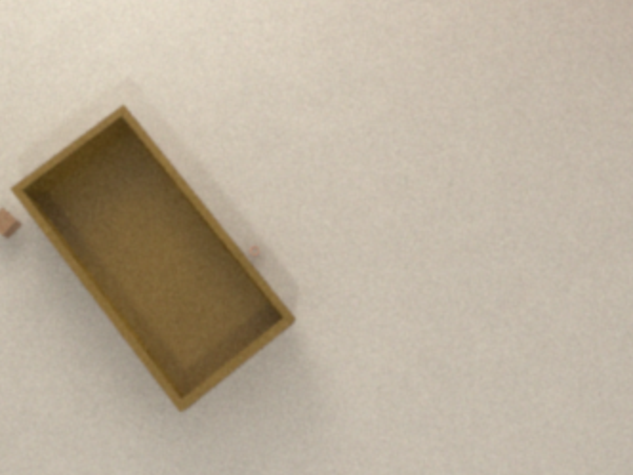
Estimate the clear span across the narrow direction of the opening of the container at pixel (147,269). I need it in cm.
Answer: Around 12.3 centimeters
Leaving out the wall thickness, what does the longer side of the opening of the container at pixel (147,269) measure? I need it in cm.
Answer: Around 25.8 centimeters
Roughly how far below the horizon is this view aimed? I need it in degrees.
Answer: Around 79°
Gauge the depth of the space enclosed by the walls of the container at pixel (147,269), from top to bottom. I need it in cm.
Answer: Around 5.0 centimeters
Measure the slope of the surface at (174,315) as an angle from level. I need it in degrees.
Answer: Around 0°
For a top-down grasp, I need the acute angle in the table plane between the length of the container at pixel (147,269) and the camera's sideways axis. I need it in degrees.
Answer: Around 51°
